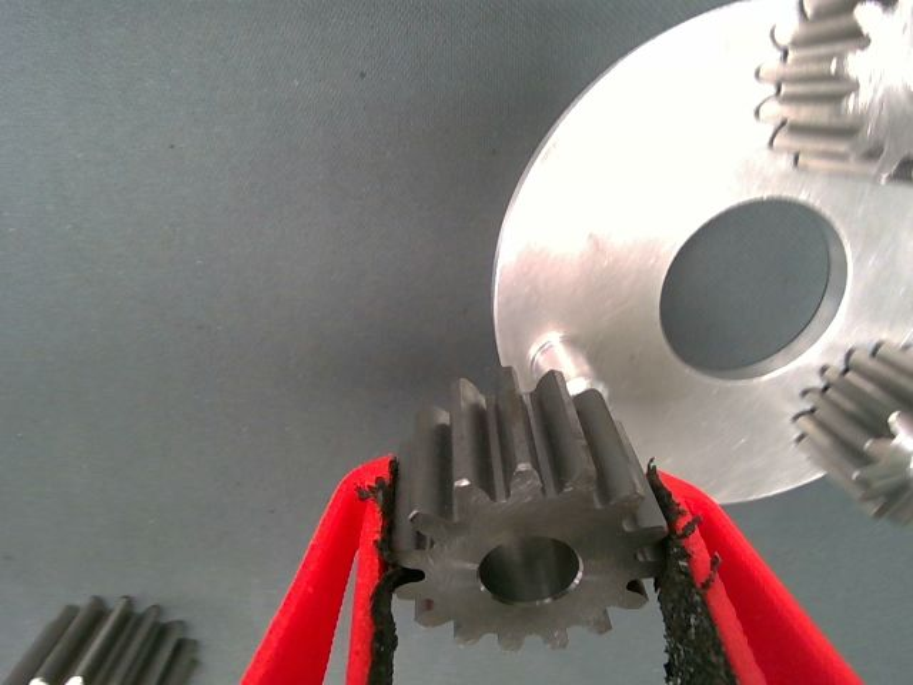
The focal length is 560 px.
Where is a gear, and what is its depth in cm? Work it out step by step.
Position in the image: (531, 524)
Edges: (397, 502), (664, 518)
Size in the image = sqrt((664 - 397)**2 + (518 - 502)**2) = 267 px
Physical size ~ 3.9 cm
Depth = focal length * physical size / size in the image = 560 * 3.9 / 267 = 8.2 cm
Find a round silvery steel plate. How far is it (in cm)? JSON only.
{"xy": [661, 149], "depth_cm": 13.4}
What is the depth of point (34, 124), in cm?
13.0
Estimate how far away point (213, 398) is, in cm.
16.2
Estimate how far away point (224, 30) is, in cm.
12.5
